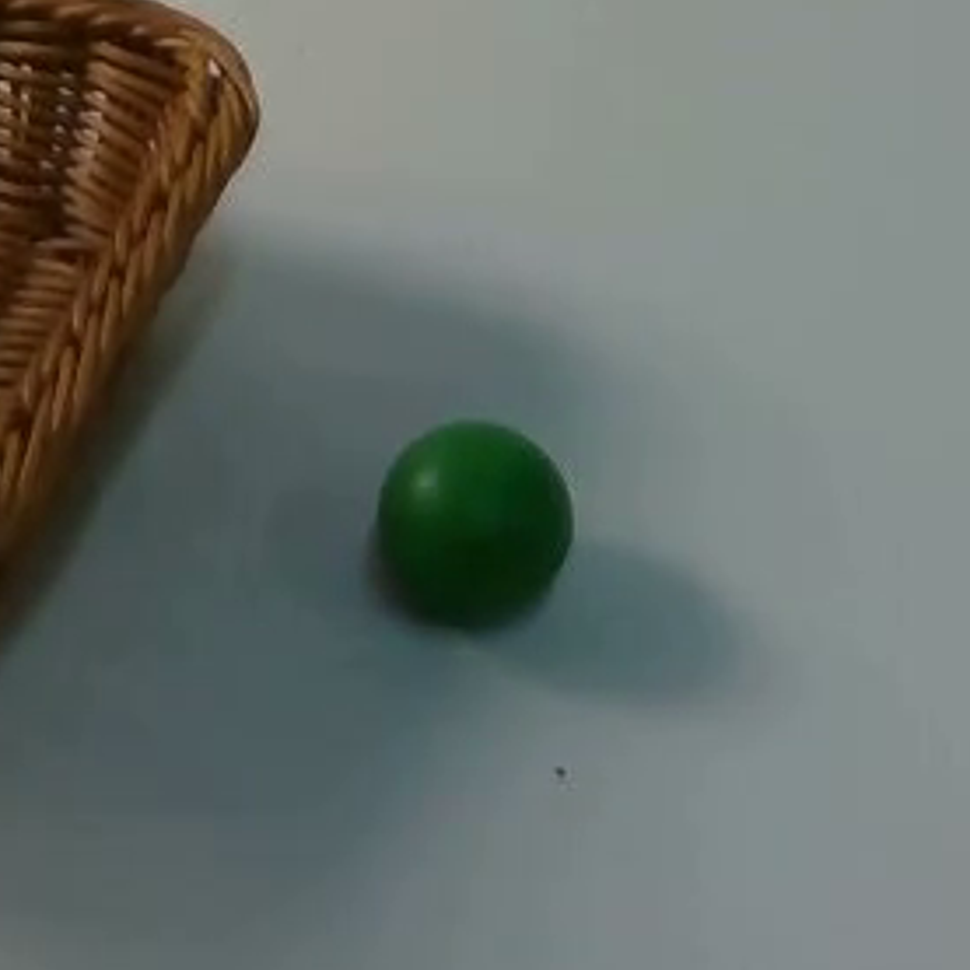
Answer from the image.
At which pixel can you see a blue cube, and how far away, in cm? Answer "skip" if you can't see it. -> skip
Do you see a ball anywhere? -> yep
